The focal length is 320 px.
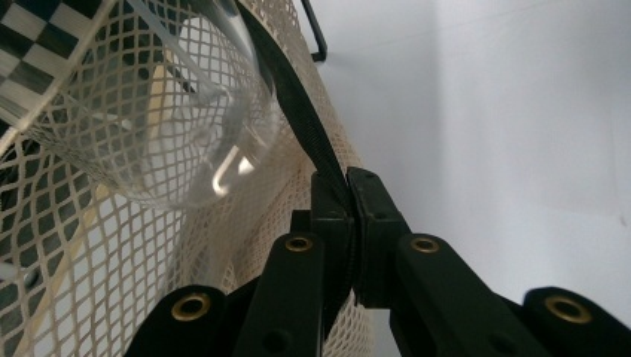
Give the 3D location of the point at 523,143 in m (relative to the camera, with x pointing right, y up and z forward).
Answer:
(0.149, 0.025, 0.231)

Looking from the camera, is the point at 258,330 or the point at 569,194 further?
the point at 569,194

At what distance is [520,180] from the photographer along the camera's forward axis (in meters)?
0.219

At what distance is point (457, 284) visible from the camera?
6.0 centimetres

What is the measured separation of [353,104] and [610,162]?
7.65 inches

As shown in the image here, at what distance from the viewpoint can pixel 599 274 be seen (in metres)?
0.180

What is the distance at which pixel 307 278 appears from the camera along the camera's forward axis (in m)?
0.064

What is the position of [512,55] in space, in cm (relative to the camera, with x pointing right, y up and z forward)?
(16.5, 10.3, 26.9)

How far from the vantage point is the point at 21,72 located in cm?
9.0

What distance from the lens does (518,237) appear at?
8.01 inches

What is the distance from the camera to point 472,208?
22.2 cm

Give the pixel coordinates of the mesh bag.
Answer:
(112, 246)

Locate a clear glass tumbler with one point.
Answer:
(164, 118)

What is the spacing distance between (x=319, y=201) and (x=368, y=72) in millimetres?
260

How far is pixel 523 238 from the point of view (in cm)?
20.2

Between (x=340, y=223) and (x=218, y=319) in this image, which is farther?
(x=340, y=223)

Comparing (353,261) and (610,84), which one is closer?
(353,261)

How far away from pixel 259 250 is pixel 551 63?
0.274 m

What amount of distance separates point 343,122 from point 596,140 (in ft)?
0.610

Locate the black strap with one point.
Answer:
[298,112]
